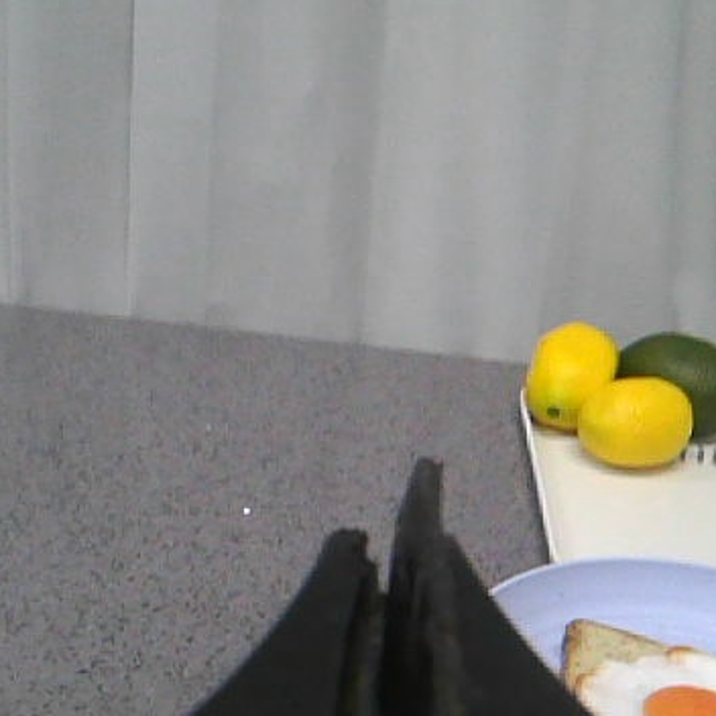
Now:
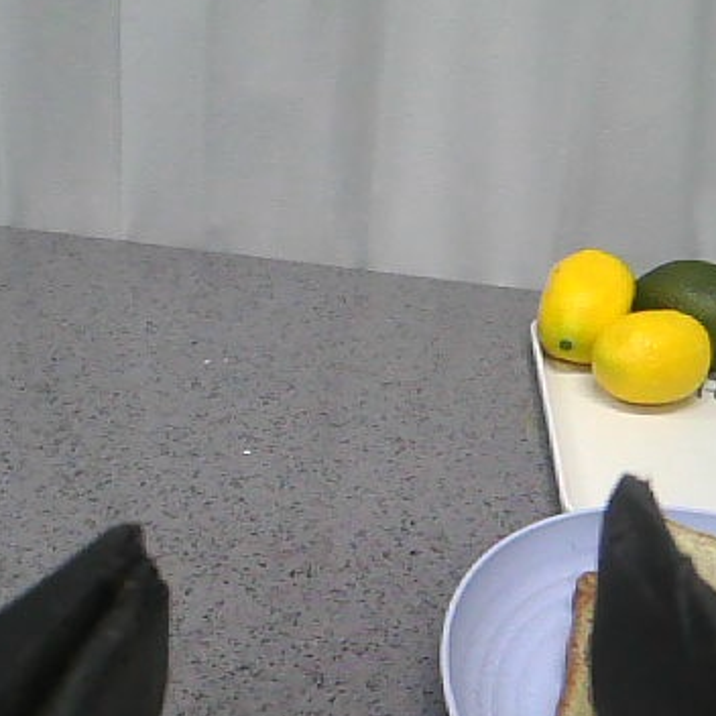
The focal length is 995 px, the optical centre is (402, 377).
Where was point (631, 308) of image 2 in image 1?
[615, 376]
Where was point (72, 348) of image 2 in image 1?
[78, 416]
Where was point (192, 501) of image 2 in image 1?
[193, 555]
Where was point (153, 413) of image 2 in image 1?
[156, 475]
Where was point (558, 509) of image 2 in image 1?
[546, 562]
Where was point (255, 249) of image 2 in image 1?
[254, 324]
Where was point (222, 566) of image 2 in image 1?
[223, 616]
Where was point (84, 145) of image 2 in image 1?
[92, 227]
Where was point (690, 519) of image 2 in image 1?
[674, 569]
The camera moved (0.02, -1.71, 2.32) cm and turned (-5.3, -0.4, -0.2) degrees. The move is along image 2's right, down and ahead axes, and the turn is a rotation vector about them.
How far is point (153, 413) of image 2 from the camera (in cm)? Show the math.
Same point in image 1: (156, 475)
Lens distortion: small
Without the rotation = (156, 475) rotated by (5.3, 0.4, 0.2) degrees = (164, 382)
Shift in y = 382 − 413 = -31 px
Pixels from centre = 382 − 377 = 5 px
Depth = (focal length × move down − pixels from centre × move ahead) / shift = (995 × (-1.71) − 5 × 2.32) / (-31) = (-1701.45 − 11.6) / (-31) = -1713.05 / (-31) = 55.3 cm
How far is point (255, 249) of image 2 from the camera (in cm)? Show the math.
Same point in image 1: (254, 324)
Lens distortion: small
Without the rotation = (254, 324) rotated by (5.3, 0.4, 0.2) degrees = (260, 231)
Shift in y = 231 − 249 = -18 px
Pixels from centre = 231 − 377 = -146 px
Depth = (focal length × move down − pixels from centre × move ahead) / shift = (995 × (-1.71) − (-146) × 2.32) / (-18) = (-1701.45 − (-338.72)) / (-18) = -1362.73 / (-18) = 75.7 cm
